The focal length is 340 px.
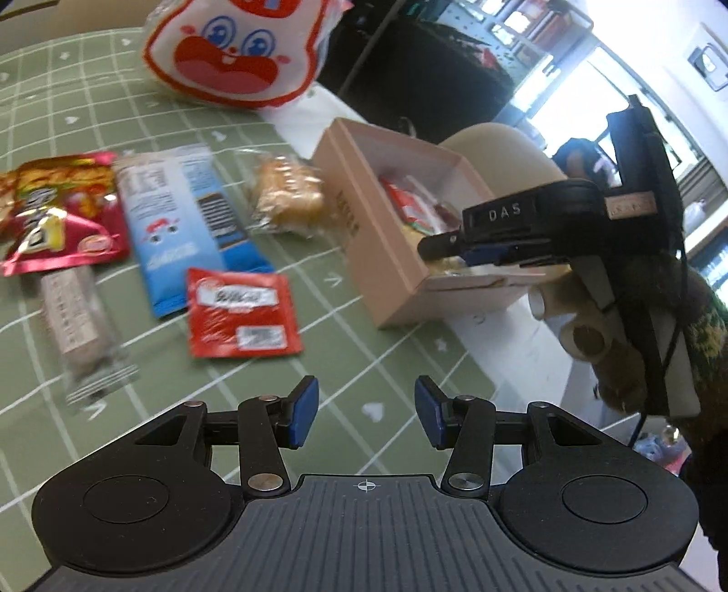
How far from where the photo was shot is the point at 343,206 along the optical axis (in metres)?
0.294

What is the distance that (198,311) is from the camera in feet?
0.627

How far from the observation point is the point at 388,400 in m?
0.237

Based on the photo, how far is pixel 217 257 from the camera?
0.217 m

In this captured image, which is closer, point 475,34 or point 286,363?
point 286,363

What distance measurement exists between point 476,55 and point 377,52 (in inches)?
26.92

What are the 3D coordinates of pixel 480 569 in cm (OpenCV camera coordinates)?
(1.8, 4.1, 3.8)

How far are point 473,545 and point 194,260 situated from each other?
0.718ft

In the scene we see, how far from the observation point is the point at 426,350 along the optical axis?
0.282 meters

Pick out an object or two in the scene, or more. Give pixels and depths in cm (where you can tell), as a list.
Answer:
- wrapped cake (286, 200): 25.3 cm
- red-gold chips bag (59, 209)
- clear wrapped bar (73, 314)
- small red packet (241, 314): 21.0 cm
- blue packet (181, 218): 21.5 cm

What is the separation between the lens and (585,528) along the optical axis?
4.1 centimetres

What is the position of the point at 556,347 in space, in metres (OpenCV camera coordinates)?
(0.252, 0.061, 0.396)

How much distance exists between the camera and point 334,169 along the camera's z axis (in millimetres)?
304

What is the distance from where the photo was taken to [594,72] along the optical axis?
2806mm

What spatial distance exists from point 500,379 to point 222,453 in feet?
0.857

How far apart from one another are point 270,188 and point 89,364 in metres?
0.186

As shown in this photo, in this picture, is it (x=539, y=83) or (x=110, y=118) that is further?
(x=539, y=83)

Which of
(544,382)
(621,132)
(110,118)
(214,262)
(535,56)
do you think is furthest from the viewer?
(535,56)
